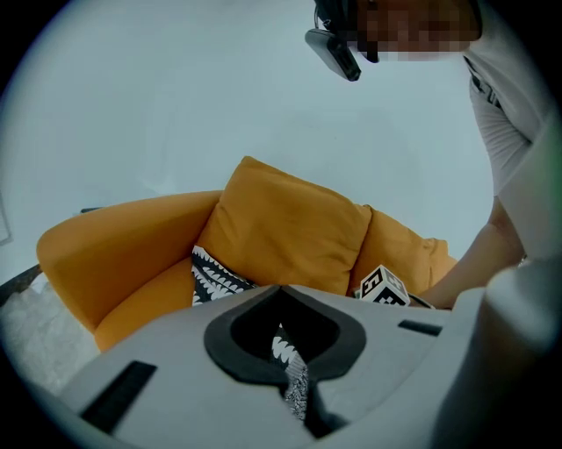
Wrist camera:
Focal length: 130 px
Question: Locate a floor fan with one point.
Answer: I can't spot any floor fan.

Question: Find the real distance, not the image one, between the spot at (334,157) and the spot at (319,241). (Unit: m)
Answer: 0.413 m

Question: I'm checking: the spot at (389,201) further than 0.22 m from the camera? Answer yes or no.
Answer: yes

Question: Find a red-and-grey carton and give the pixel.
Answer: I'd need a view that shows the red-and-grey carton, and this one doesn't.

Question: What's the depth to the back cushion at (290,228)? (Unit: m)
Answer: 0.366 m

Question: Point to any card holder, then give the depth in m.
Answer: This photo doesn't show any card holder.

